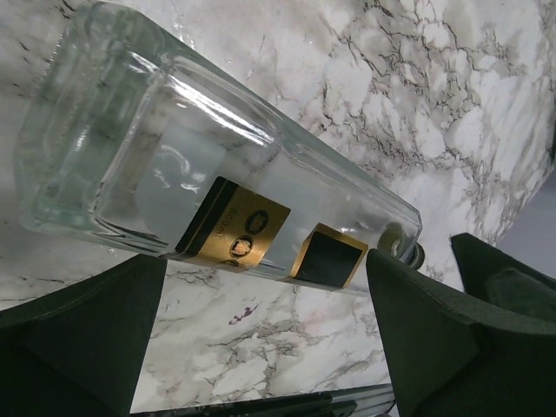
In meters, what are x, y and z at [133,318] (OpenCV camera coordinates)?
(-0.051, 0.036, 0.117)

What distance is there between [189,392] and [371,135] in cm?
23.5

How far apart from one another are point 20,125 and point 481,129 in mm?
380

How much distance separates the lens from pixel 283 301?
27.6 centimetres

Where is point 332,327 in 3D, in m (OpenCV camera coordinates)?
(0.054, 0.120, 0.355)

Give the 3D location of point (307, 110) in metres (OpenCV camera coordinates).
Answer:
(0.015, -0.058, 0.195)

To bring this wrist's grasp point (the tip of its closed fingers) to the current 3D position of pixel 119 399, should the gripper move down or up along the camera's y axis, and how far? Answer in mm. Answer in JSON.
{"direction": "down", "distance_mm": 40}

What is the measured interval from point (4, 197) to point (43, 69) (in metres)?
0.05

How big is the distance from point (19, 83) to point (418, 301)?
5.70 inches

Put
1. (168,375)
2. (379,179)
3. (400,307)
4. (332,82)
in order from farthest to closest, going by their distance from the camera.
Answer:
(379,179) > (168,375) > (332,82) > (400,307)

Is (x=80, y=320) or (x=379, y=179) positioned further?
(x=379, y=179)

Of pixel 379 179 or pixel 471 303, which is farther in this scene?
pixel 379 179

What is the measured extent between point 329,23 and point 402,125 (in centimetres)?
11.2

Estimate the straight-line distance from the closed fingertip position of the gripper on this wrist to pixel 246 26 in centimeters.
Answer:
10.2

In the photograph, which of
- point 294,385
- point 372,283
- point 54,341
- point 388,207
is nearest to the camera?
point 54,341

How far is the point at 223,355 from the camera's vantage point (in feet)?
0.86

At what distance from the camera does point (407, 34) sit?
0.21m

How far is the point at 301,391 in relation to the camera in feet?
1.28

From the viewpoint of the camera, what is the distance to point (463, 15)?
241 millimetres

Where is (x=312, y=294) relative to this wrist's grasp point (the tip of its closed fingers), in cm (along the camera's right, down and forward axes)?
(3.4, 5.2, 14.9)

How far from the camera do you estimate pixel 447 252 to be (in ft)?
1.54

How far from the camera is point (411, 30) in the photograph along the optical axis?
21.5 centimetres

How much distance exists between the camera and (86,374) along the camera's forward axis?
0.293 feet

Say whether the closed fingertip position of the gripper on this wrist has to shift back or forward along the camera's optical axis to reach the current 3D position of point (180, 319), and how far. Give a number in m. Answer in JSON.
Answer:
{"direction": "forward", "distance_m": 0.065}

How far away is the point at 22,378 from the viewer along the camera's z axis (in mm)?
67

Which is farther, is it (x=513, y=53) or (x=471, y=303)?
(x=513, y=53)

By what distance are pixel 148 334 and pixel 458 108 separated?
0.991ft
